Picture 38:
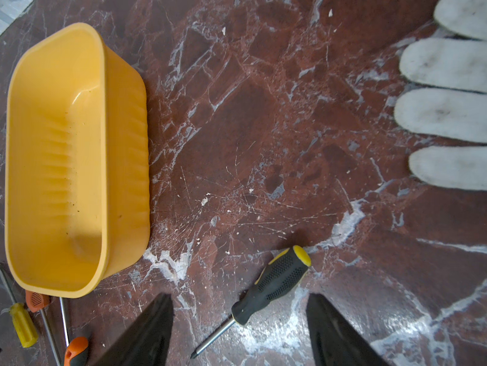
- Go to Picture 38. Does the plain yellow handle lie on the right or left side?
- Left
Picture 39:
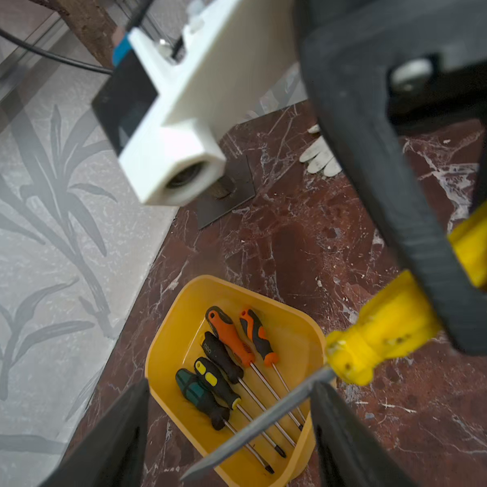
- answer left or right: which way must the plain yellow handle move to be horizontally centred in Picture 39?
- Left
